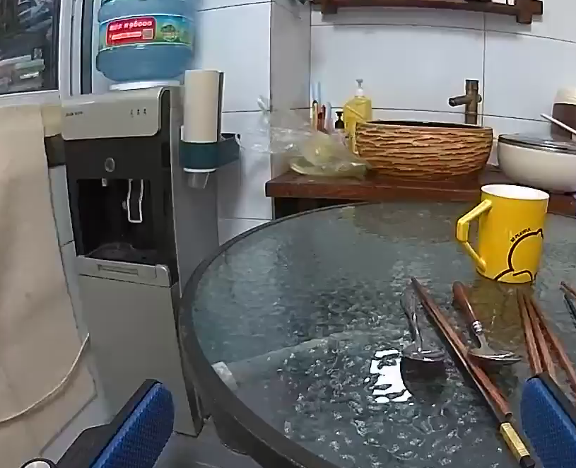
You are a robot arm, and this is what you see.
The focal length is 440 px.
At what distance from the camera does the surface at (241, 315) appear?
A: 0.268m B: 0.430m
B
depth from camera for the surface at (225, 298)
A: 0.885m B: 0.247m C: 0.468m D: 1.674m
C
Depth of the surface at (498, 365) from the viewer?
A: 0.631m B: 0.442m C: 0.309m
C
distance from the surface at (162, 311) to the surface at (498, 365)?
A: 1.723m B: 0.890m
B
